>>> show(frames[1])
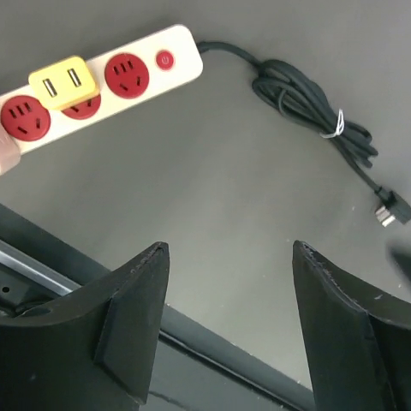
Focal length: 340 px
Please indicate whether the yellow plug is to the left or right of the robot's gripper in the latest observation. left
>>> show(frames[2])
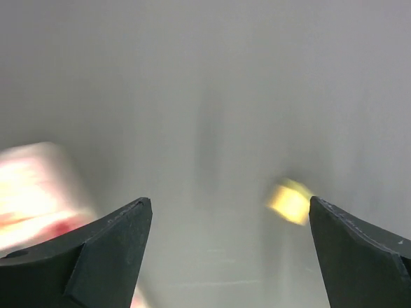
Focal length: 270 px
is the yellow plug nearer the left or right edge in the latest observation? right
